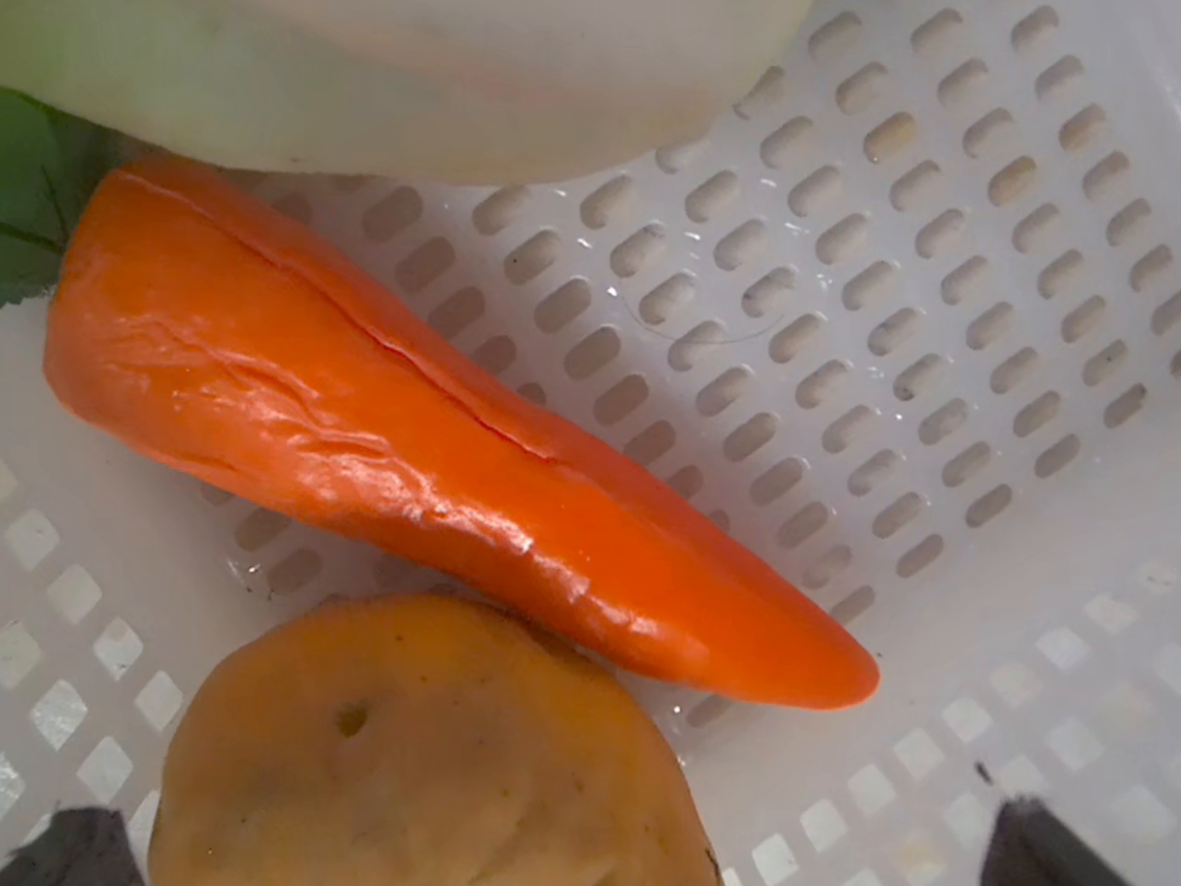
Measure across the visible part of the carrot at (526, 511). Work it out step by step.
Real size ≈ 13.8 cm
Edge pixels: (67, 251), (862, 702)
Size in pixels = sqrt((862 - 67)^2 + (702 - 251)^2) = 914 px
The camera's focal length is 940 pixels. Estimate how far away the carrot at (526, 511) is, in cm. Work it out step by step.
Depth = focal length * real size / size in pixels = 940 * 13.8 / 914 = 14.2 cm
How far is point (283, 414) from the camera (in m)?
0.13
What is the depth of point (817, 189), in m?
0.17
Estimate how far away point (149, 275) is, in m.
0.12
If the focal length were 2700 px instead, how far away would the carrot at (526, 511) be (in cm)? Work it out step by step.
Depth = focal length * real size / size in pixels = 2700 * 13.8 / 914 = 40.8 cm
